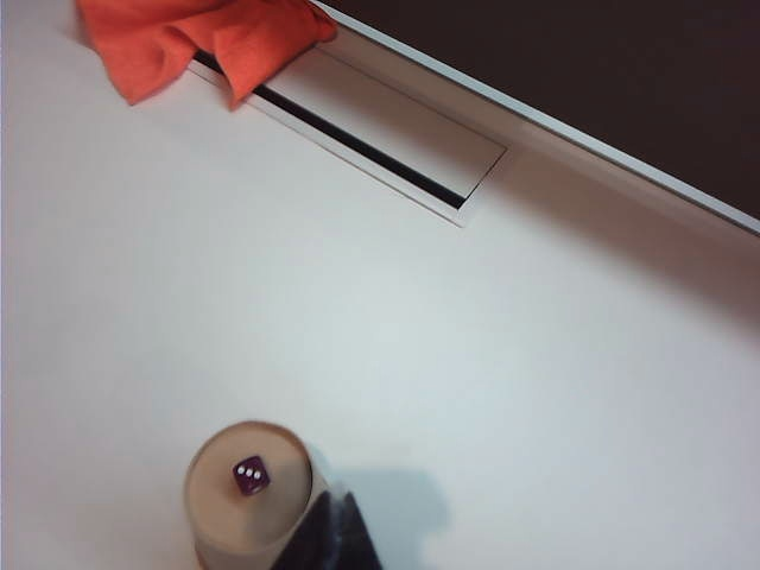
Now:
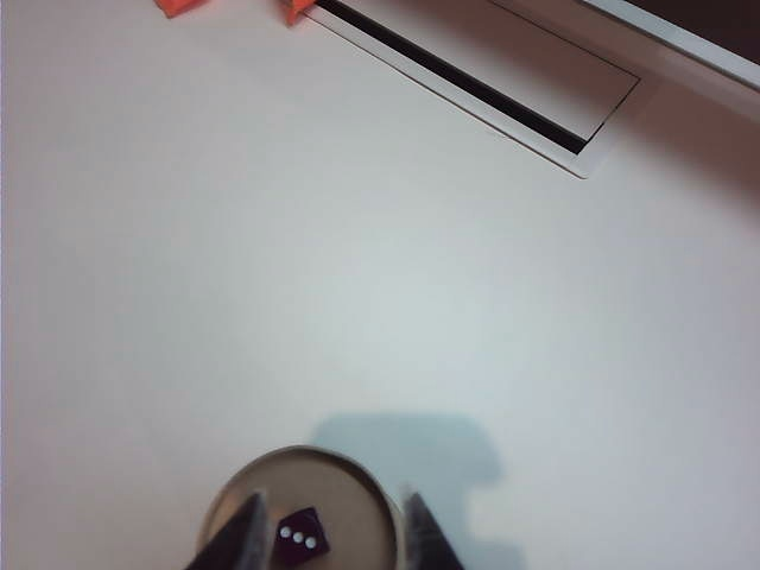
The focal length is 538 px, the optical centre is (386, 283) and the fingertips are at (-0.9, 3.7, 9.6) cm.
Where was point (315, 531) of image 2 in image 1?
[260, 469]
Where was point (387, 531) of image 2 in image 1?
[307, 471]
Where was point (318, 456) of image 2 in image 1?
[264, 427]
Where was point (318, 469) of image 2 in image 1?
[263, 434]
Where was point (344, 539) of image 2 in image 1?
[279, 477]
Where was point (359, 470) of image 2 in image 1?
[290, 435]
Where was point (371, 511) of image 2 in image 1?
[297, 458]
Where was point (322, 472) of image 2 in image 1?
[265, 436]
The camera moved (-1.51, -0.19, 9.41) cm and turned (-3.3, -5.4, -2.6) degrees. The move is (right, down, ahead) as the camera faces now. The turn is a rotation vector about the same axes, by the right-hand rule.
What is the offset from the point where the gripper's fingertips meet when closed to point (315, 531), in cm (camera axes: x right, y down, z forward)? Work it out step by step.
In image 1: (260, 469)
Lens distortion: small
Without the rotation = (260, 469) rotated by (3.3, 5.4, 2.6) degrees = (307, 427)
Disparity in y = 427 - 531 = -104 px
Pixels from centre = 427 - 283 = 144 px
Depth = (focal length * move down - pixels from centre * move ahead) / disparity = (538 * (-0.19) - 144 * 9.41) / (-104) = (-102.22 - 1355.04) / (-104) = -1457.26 / (-104) = 14.0 cm
Right of the camera = (x - centre x) * depth / focal length = (315 - 386) * 14.0 / 538 = -1.8 cm
Down from the camera = (y - centre y) * depth / focal length = (531 - 283) * 14.0 / 538 = 6.5 cm
Offset = (right, down, depth) - fingertips = (-1.8, 6.5, 14.0) - (-0.9, 3.7, 9.6) = (-0.9, 2.8, 4.4) cm
Would closing now pinch that exact spot? no
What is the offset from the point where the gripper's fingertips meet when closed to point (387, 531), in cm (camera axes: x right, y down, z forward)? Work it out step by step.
In image 1: (307, 471)
Lens distortion: small
Without the rotation = (307, 471) rotated by (3.3, 5.4, 2.6) degrees = (352, 433)
Disparity in y = 433 - 531 = -98 px
Pixels from centre = 433 - 283 = 150 px
Depth = (focal length * move down - pixels from centre * move ahead) / disparity = (538 * (-0.19) - 150 * 9.41) / (-98) = (-102.22 - 1411.5) / (-98) = -1513.72 / (-98) = 15.4 cm
Right of the camera = (x - centre x) * depth / focal length = (387 - 386) * 15.4 / 538 = 0.0 cm
Down from the camera = (y - centre y) * depth / focal length = (531 - 283) * 15.4 / 538 = 7.1 cm
Offset = (right, down, depth) - fingertips = (0.0, 7.1, 15.4) - (-0.9, 3.7, 9.6) = (0.9, 3.4, 5.8) cm
Would closing now pinch that exact spot? no
